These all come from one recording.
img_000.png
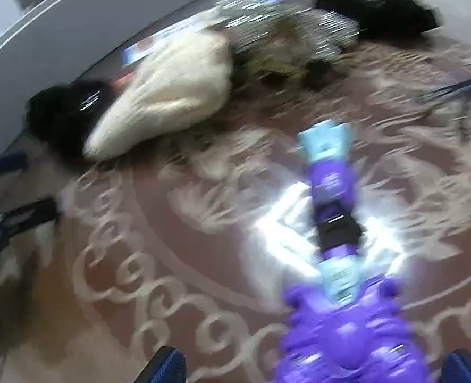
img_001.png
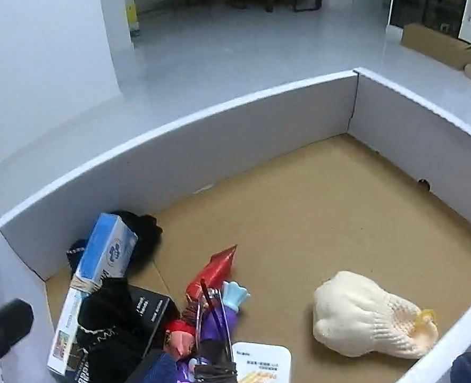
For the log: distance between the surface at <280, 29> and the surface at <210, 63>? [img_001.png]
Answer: Around 100.3 cm, point to point.
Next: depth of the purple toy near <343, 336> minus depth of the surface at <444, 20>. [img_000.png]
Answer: Depth difference is -14.5 cm.
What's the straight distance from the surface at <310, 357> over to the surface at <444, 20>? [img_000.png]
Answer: The distance is about 31.3 cm.
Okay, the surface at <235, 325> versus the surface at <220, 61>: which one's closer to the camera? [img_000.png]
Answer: The closer one is the surface at <235, 325>.
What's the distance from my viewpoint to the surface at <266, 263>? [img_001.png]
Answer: About 22.6 cm.
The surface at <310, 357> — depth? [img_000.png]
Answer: The depth is 9.2 cm.
